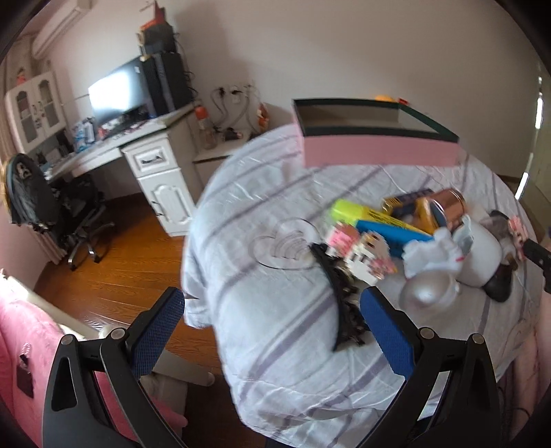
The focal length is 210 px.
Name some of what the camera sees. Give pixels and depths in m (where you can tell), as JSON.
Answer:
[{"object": "office chair", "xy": [52, 214]}, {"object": "copper can", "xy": [448, 207], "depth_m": 0.143}, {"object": "open pink box", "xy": [377, 150], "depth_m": 0.261}, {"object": "monitor", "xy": [117, 93], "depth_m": 0.934}]

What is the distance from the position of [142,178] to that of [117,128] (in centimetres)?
64.7

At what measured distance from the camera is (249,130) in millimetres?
1299

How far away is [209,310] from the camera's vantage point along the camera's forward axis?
0.181 m

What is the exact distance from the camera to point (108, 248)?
1306mm

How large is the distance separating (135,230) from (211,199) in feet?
4.947

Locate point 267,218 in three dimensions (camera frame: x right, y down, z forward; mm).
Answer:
(-3, -8, 214)

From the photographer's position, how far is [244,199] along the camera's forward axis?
0.243 meters

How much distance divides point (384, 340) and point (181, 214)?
123.1 cm

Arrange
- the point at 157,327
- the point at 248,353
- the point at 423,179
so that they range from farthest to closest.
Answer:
the point at 423,179
the point at 248,353
the point at 157,327

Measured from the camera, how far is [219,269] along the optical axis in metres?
0.179

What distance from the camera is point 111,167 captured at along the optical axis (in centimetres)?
152.2

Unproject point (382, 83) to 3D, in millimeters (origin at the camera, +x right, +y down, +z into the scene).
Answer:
(741, -954, 1027)

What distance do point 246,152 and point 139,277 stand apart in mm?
1128

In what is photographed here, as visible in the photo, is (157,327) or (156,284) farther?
(156,284)

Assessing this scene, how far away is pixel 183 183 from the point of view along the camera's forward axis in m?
1.017

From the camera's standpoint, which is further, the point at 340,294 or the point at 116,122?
the point at 116,122

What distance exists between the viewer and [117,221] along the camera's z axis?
155.4 cm
